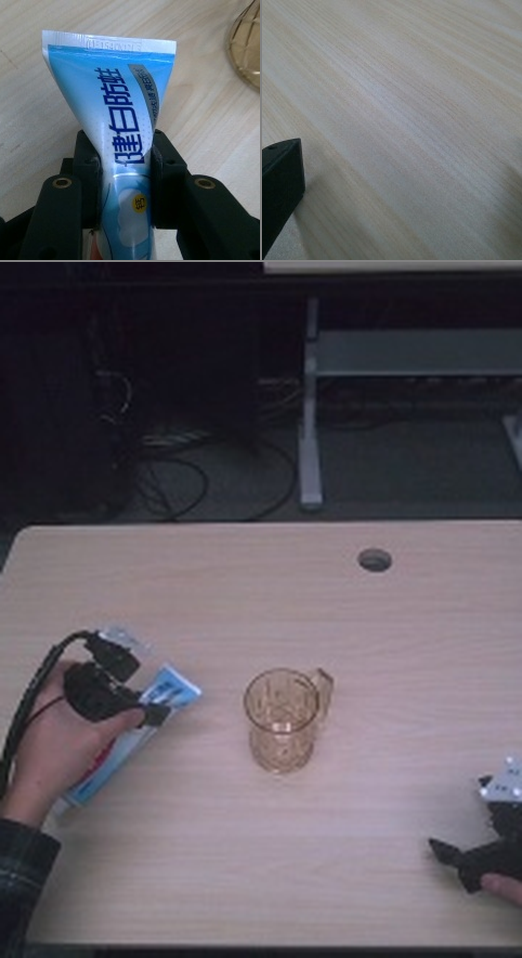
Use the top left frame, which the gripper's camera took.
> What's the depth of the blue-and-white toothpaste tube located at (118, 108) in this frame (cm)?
8.3 cm, roughly.
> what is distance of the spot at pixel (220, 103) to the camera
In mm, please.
It's about 165 mm away.
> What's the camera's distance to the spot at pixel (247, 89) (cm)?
17.3 cm.
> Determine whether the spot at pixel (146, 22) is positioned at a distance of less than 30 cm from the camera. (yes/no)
yes
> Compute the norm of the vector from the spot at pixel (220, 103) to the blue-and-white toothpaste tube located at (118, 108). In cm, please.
Roughly 10.4 cm.
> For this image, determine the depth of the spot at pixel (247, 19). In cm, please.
Roughly 15.6 cm.
